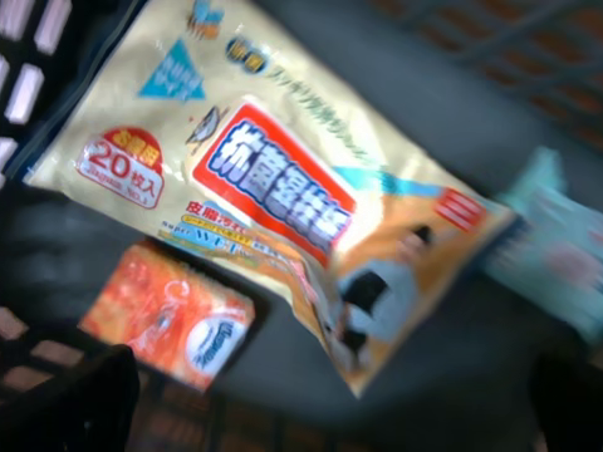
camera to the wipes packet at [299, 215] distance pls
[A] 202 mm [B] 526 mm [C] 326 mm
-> A
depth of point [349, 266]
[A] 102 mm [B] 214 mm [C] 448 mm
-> B
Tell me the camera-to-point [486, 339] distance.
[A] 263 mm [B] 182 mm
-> A
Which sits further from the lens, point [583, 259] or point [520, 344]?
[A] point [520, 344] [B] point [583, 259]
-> A
